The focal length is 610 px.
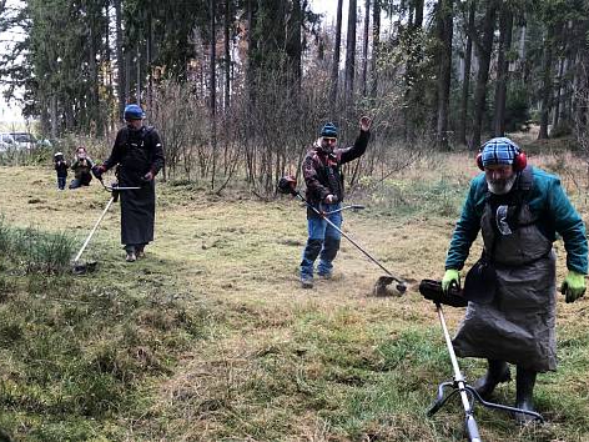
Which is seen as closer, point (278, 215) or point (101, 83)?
point (278, 215)

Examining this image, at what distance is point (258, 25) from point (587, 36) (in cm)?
1327

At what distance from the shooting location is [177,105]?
1381 centimetres

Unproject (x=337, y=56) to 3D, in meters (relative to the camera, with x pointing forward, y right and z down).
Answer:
(22.83, 1.59, -6.09)

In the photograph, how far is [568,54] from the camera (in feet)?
84.1

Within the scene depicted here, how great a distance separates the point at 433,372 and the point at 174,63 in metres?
19.1

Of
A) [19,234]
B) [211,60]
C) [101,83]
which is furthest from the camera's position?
[101,83]

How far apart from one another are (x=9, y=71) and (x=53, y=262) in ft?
93.1

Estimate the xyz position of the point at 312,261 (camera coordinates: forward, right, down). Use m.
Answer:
(6.89, 0.20, 0.45)

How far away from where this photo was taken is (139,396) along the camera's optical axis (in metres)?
3.80

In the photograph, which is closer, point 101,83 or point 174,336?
point 174,336

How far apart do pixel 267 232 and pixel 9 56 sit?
85.9ft

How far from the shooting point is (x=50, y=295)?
203 inches

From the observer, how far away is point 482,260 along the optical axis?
3657mm

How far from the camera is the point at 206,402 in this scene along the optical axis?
12.0 ft

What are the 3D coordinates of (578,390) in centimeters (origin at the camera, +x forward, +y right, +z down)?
(402, 184, 109)

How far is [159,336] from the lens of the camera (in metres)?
4.64

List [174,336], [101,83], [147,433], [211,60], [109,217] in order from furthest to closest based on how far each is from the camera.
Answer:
[101,83]
[211,60]
[109,217]
[174,336]
[147,433]

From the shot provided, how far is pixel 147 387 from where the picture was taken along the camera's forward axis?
3929 millimetres

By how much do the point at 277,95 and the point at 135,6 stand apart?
39.0ft

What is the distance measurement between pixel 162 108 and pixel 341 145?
422 cm

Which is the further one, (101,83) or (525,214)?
(101,83)

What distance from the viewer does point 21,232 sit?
7.64 m
